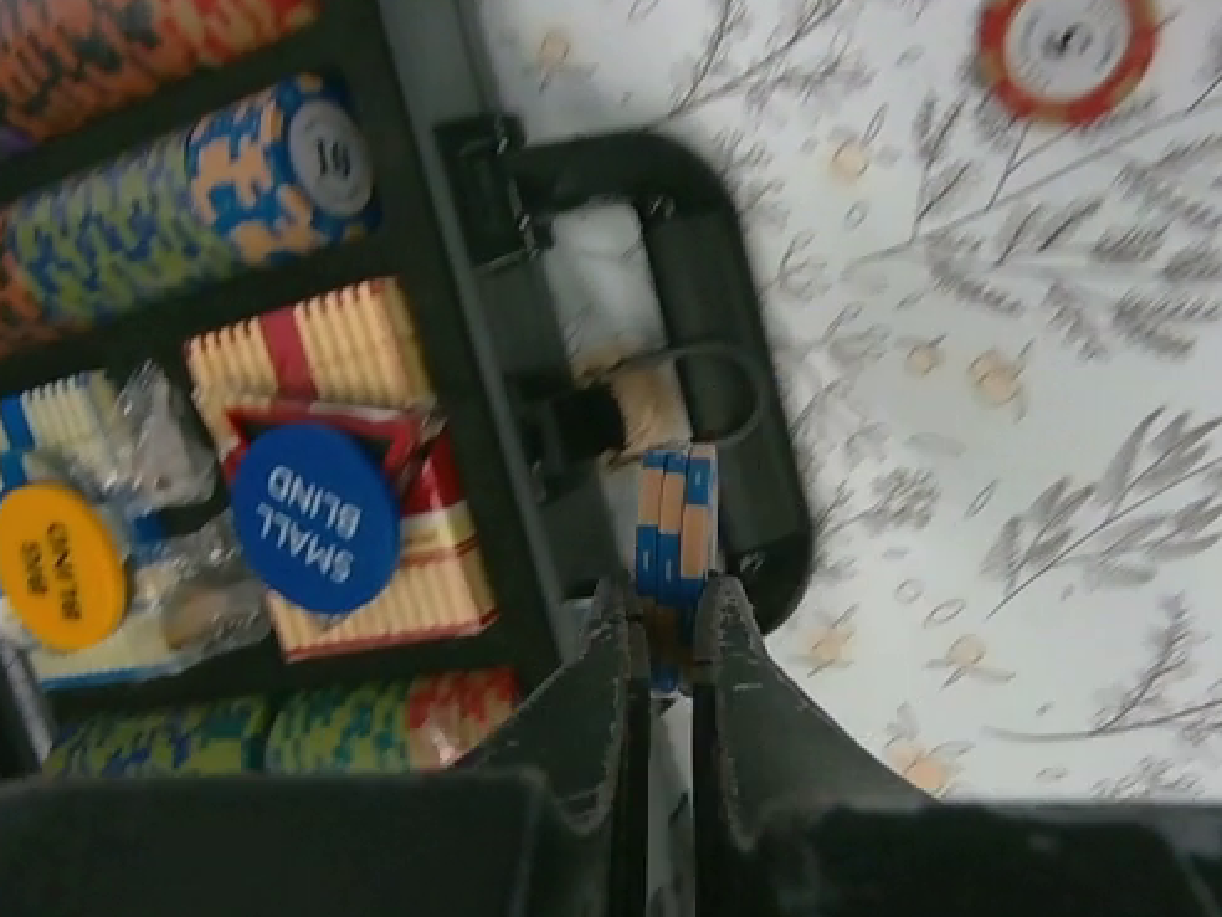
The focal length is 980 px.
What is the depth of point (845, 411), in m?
0.265
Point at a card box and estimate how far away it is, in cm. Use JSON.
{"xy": [343, 349], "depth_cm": 24.0}
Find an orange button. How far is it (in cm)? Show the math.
Location: (58, 567)
Edge pixels: (18, 487), (96, 642)
Size in pixels = sqrt((96 - 18)^2 + (642 - 487)^2) = 174 px
True size: about 4.9 cm
Distance = focal length * true size / size in pixels = 980 * 4.9 / 174 = 27.6 cm
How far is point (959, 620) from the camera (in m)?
0.268
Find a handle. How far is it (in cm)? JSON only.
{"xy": [741, 371], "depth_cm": 25.2}
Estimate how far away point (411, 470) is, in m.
0.239
